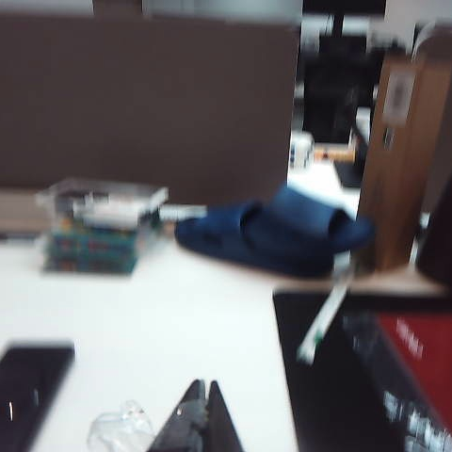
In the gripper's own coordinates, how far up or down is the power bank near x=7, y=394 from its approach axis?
241 millimeters down
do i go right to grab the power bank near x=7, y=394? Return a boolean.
false
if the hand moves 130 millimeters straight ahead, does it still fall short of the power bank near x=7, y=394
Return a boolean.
true
